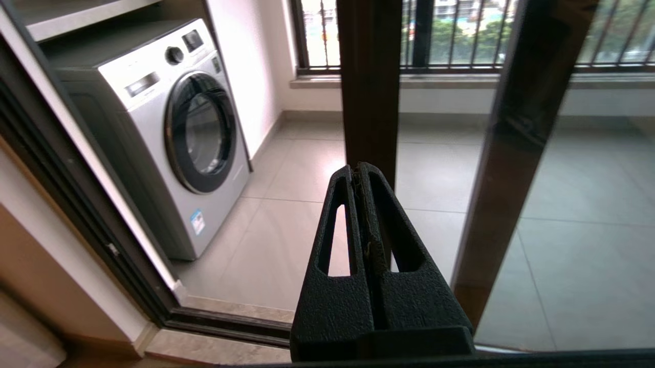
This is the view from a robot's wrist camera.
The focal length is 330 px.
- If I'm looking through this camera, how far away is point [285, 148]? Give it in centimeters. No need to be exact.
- Approximately 192 cm
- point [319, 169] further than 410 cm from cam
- Nope
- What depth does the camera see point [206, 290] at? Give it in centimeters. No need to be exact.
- Approximately 132 cm
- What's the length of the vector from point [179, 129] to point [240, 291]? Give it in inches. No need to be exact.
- Approximately 26 in
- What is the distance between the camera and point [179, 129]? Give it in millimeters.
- Approximately 1145 mm
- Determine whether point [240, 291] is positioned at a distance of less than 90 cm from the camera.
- Nope
